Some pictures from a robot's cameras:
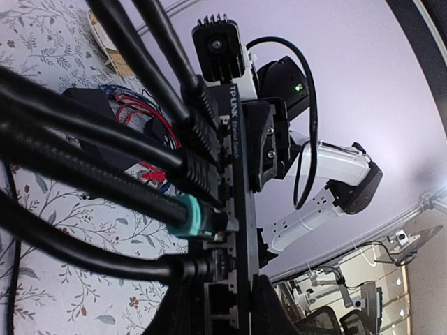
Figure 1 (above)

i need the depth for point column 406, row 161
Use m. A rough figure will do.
0.68 meters
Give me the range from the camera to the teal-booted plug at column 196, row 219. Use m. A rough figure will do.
0.06 meters
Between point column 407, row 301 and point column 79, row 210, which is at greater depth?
point column 407, row 301
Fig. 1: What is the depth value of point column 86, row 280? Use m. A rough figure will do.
0.22 meters
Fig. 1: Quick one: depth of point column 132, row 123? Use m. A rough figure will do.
0.50 meters
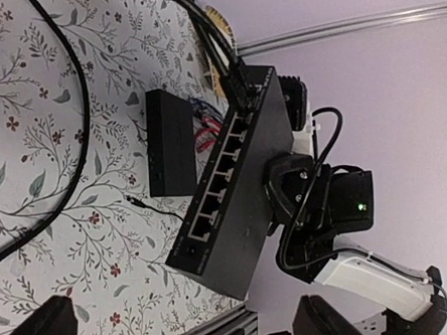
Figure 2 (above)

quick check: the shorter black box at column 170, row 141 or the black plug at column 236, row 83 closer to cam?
the black plug
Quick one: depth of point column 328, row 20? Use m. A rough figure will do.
0.87 meters
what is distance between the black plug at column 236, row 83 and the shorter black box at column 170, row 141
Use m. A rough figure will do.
0.30 meters
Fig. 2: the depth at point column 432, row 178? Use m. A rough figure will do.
0.74 meters
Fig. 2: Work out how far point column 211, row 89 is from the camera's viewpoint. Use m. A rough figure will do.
0.73 meters
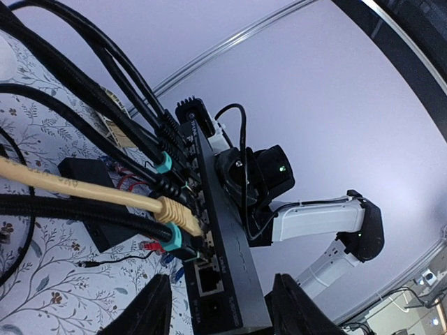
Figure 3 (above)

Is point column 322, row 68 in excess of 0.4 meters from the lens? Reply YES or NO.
YES
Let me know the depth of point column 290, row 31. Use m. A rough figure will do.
0.79 meters
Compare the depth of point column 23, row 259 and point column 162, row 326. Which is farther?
point column 23, row 259
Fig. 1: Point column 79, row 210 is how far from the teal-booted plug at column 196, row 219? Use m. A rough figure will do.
0.27 meters
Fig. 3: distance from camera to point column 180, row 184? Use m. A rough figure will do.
0.13 meters
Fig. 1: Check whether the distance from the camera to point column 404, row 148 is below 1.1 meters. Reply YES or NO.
YES
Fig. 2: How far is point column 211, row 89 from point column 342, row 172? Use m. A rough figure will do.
0.42 meters
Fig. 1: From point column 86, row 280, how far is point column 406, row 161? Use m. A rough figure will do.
0.96 meters
